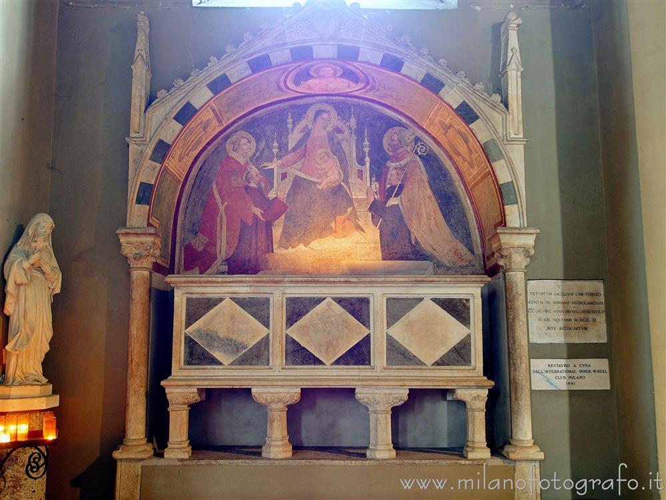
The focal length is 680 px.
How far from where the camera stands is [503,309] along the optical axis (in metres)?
5.96

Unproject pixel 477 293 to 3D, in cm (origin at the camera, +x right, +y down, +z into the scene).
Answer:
(123, 36, 575)

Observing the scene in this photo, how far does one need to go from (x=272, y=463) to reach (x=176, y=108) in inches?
125

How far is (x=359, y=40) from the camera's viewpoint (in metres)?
6.17

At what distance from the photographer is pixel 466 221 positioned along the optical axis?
6605mm

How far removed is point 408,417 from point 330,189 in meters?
2.29

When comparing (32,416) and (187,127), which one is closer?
(32,416)

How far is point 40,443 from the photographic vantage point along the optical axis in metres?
5.18

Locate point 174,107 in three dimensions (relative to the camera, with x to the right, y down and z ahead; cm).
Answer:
(-142, -127, 607)

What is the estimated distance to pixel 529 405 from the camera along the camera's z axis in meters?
5.69

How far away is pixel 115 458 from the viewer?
554cm

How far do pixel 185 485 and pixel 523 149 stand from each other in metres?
4.09

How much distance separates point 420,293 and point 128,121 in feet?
9.96

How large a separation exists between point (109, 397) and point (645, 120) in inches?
197

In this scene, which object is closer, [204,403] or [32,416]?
[32,416]

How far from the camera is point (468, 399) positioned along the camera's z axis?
5617 mm

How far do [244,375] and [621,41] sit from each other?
4.26m

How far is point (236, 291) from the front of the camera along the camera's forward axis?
225 inches

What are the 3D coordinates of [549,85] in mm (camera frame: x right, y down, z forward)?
(1991, -1518, 6254)

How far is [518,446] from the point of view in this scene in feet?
18.4
